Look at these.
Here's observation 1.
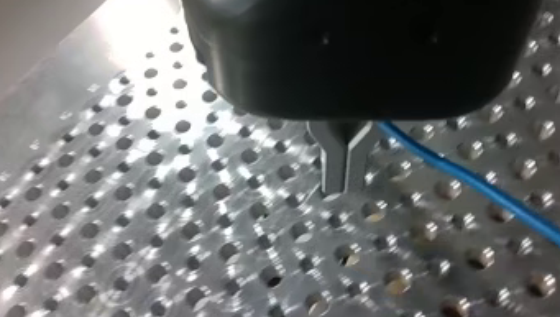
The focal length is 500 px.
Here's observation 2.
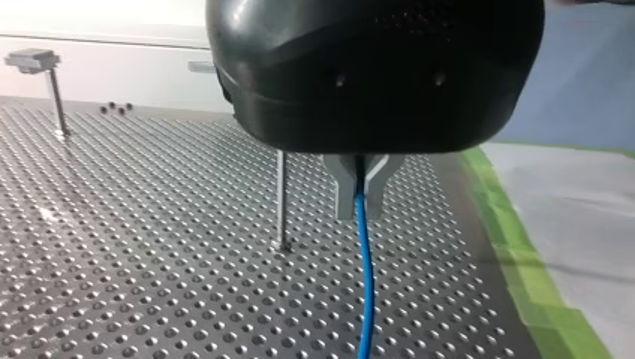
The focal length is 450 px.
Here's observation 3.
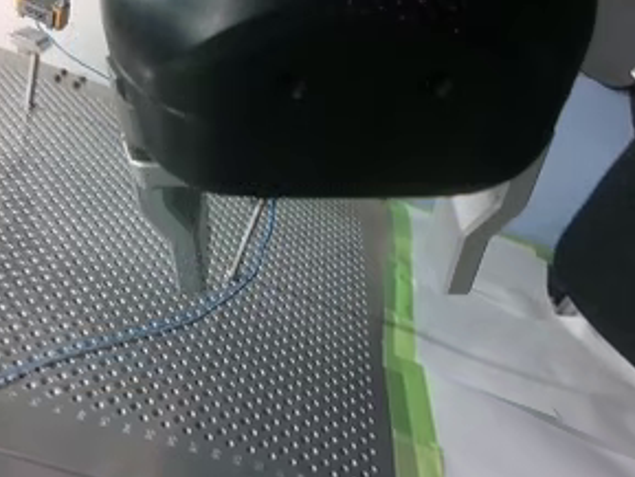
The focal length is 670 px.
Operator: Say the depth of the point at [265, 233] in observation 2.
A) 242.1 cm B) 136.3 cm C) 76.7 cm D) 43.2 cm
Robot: D) 43.2 cm
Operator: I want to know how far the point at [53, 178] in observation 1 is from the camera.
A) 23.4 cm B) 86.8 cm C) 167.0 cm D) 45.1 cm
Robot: A) 23.4 cm
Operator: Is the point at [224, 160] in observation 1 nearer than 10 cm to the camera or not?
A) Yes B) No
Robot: B) No
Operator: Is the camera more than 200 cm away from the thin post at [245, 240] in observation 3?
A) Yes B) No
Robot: B) No
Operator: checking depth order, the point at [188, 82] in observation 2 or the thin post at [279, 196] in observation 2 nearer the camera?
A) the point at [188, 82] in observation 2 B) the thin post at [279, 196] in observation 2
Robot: B) the thin post at [279, 196] in observation 2
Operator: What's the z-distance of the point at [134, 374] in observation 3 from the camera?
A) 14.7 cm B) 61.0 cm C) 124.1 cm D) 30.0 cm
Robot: B) 61.0 cm
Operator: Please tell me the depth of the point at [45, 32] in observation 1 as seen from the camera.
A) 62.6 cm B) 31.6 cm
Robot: B) 31.6 cm
